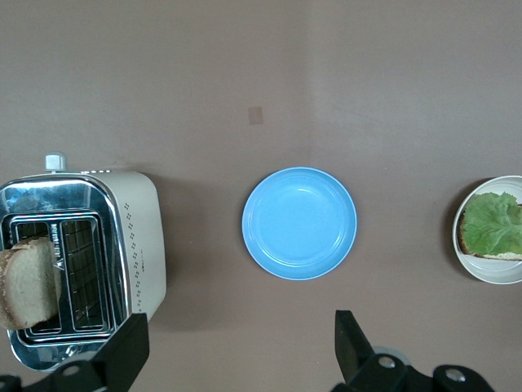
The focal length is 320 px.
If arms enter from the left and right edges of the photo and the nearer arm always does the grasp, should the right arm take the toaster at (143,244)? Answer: no
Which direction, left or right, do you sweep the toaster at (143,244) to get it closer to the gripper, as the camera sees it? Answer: right
